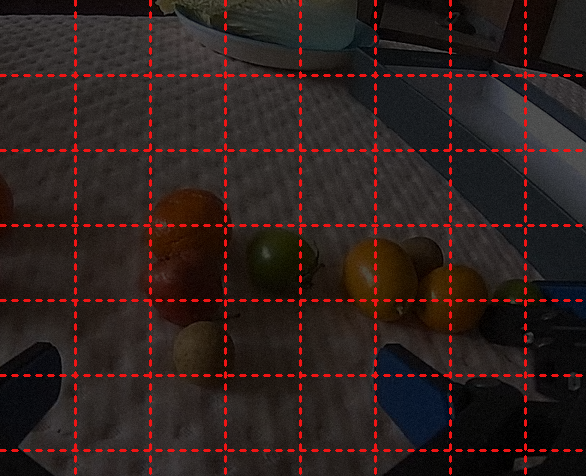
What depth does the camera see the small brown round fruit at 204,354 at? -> 0.186 m
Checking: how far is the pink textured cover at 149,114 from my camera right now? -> 0.355 m
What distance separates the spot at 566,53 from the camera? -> 2.608 m
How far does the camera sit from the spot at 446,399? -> 0.105 m
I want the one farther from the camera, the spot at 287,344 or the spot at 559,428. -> The spot at 287,344
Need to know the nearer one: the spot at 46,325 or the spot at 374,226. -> The spot at 46,325
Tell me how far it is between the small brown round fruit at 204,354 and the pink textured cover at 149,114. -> 0.223 m
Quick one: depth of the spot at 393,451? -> 0.185 m
